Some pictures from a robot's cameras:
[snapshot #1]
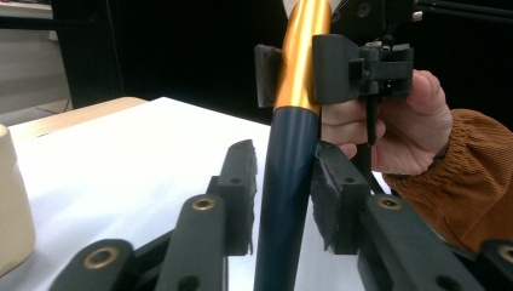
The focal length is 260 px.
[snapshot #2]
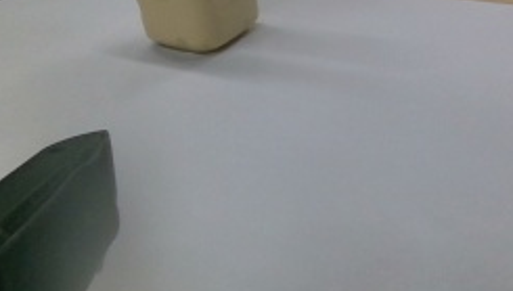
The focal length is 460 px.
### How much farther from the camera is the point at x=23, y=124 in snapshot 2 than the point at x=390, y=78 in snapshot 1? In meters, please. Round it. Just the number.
0.20

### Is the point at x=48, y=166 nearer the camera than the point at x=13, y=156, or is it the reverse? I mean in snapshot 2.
point at x=48, y=166

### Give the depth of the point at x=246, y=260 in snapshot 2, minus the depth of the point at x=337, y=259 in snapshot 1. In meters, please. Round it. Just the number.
-0.06

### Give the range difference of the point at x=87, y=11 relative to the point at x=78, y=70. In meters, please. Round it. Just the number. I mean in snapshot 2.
0.12

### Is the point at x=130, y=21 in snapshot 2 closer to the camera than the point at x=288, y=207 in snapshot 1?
No

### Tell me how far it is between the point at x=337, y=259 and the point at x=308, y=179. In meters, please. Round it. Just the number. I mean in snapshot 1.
0.21

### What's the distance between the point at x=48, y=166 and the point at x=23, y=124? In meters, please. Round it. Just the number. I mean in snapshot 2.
0.27

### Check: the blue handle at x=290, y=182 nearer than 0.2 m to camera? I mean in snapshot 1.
Yes

